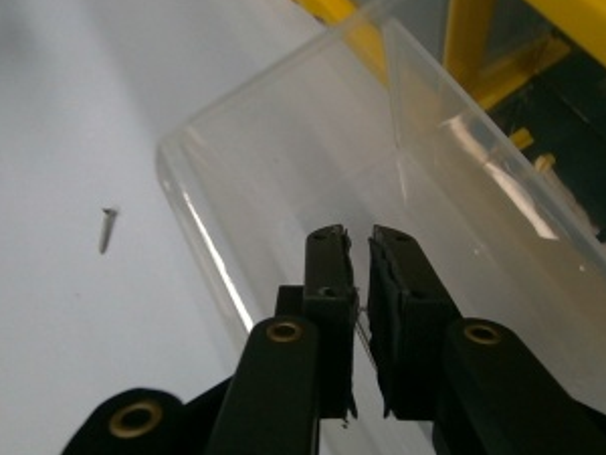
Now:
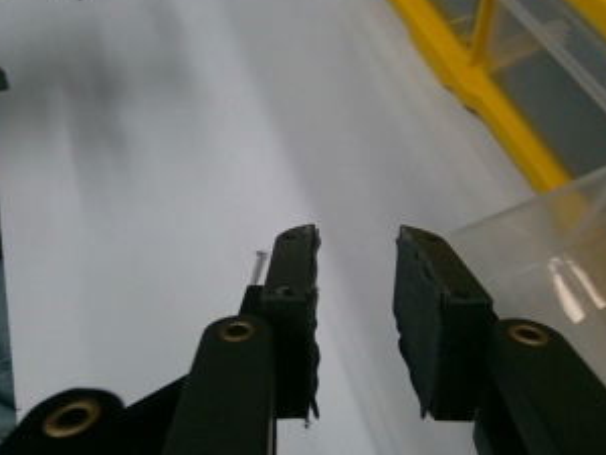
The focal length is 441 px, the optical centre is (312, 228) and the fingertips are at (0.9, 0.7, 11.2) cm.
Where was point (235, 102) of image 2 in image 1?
[77, 55]
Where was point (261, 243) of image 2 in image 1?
[110, 198]
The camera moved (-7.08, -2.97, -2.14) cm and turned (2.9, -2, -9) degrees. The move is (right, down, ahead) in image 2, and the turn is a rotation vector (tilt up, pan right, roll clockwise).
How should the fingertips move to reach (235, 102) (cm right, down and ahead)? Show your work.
Match in image 1: (77, 55)
Lens distortion: small
Corrected for the turn = (77, 55) rotated by (-2.9, 2, 9) degrees = (128, 51)
Parallax in x = 128 − 235 = -107 px
Pixels from centre = 128 − 312 = -184 px
Depth = (focal length × move right − pixels from centre × move ahead) / parallax = (441 × (-7.08) − (-184) × (-2.14)) / (-107) = (-3122.28 − 393.76) / (-107) = -3516.04 / (-107) = 32.9 cm
Right of the camera = (x − centre x) × depth / focal length = (235 − 312) × 32.9 / 441 = -5.7 cm
Down from the camera = (y − centre y) × depth / focal length = (102 − 228) × 32.9 / 441 = -9.4 cm
From the fingertips = (right, down, depth) − fingertips = (-5.7, -9.4, 32.9) − (0.9, 0.7, 11.2) = (-6.6, -10.1, 21.7) cm
Between the fingers? no
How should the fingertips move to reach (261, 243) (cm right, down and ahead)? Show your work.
Match in image 1: (110, 198)
Lens distortion: small
Corrected for the turn = (110, 198) rotated by (-2.9, 2, 9) degrees = (134, 191)
Parallax in x = 134 − 261 = -127 px
Pixels from centre = 134 − 312 = -178 px
Depth = (focal length × move right − pixels from centre × move ahead) / parallax = (441 × (-7.08) − (-178) × (-2.14)) / (-127) = (-3122.28 − 380.92) / (-127) = -3503.2 / (-127) = 27.6 cm
Right of the camera = (x − centre x) × depth / focal length = (261 − 312) × 27.6 / 441 = -3.2 cm
Down from the camera = (y − centre y) × depth / focal length = (243 − 228) × 27.6 / 441 = 0.9 cm
From the fingertips = (right, down, depth) − fingertips = (-3.2, 0.9, 27.6) − (0.9, 0.7, 11.2) = (-4.1, 0.2, 16.4) cm
Between the fingers? no
